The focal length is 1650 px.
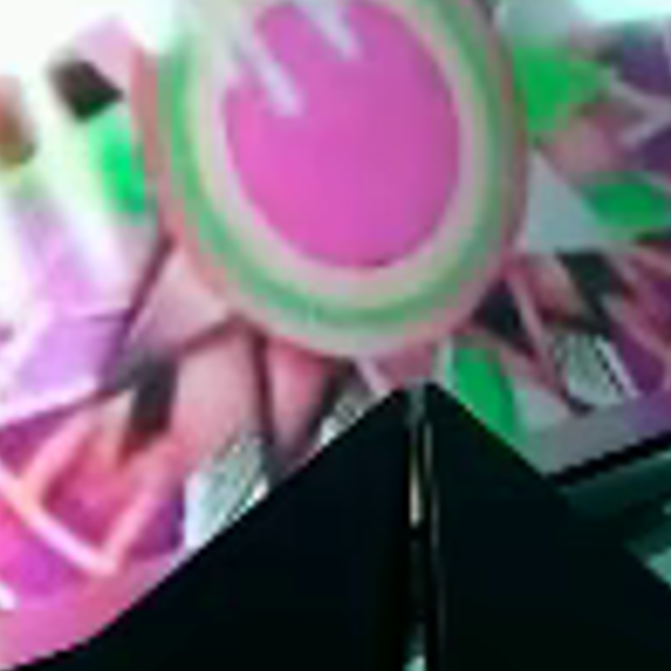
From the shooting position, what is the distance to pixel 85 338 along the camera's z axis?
0.379 m

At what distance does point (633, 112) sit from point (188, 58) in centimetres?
15.8

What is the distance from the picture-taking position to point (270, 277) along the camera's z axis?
41.1 cm

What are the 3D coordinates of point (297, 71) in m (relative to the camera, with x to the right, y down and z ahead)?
(-0.010, -0.068, 0.420)

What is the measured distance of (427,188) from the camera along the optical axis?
1.456ft

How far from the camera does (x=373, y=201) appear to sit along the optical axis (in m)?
0.431

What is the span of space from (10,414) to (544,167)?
180 mm

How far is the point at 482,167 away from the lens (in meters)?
0.457

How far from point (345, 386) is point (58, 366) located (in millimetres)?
80

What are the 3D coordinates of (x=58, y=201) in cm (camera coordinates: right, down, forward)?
(-6.3, -3.1, 37.8)

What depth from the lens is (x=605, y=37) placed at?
0.488 metres

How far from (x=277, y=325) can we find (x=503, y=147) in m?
0.094

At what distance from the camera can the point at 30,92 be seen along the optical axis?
0.375 m

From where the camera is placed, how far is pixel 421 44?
0.446 meters

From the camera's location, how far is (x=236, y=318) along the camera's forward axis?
0.404 metres

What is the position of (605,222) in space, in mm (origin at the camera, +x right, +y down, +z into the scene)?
(80, -33, 483)

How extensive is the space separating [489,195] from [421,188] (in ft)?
0.086

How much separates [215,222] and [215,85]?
0.112ft
